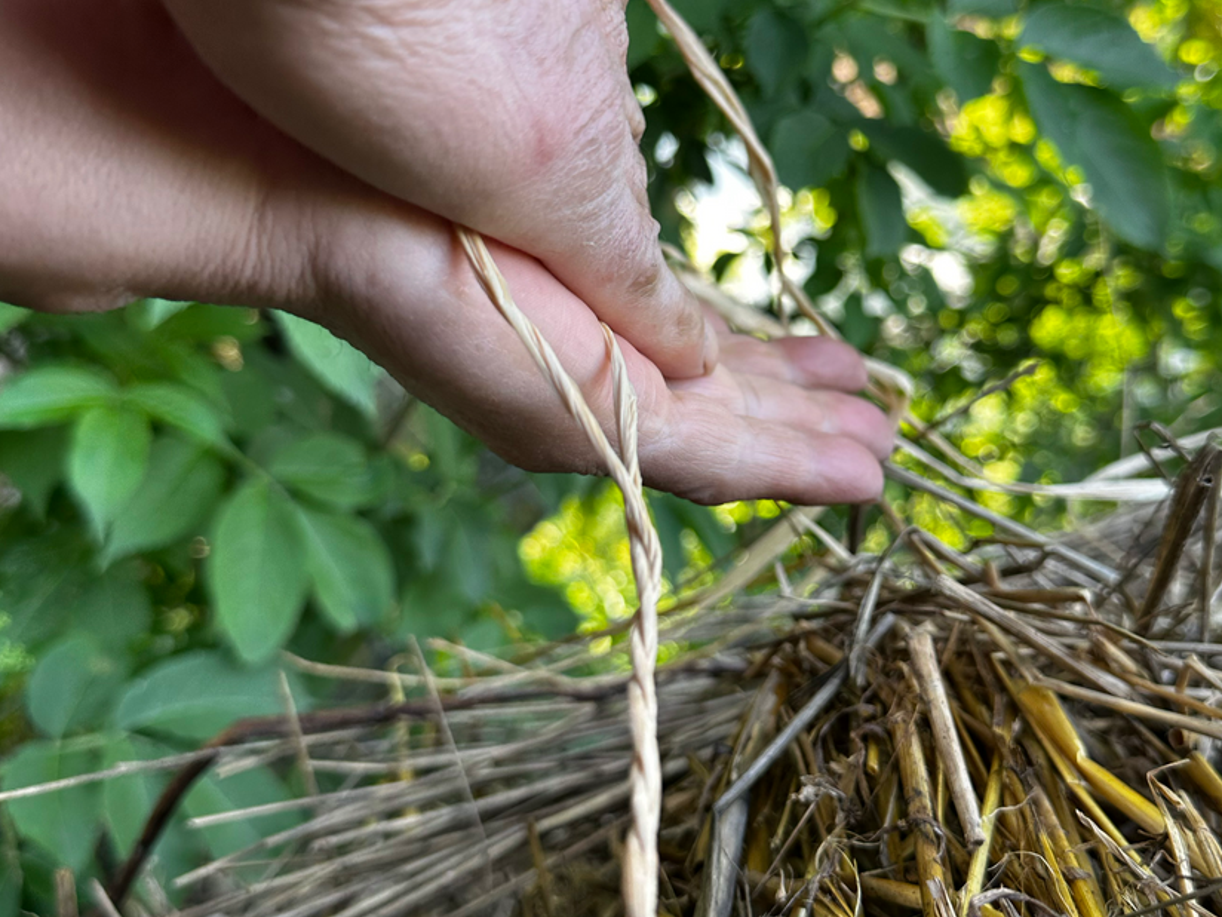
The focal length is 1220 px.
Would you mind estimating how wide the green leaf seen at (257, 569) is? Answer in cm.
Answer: Close to 4.9 cm.
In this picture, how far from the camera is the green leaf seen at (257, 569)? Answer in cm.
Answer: 59.8 cm from the camera.
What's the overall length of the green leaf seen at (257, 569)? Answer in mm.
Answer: around 92 mm
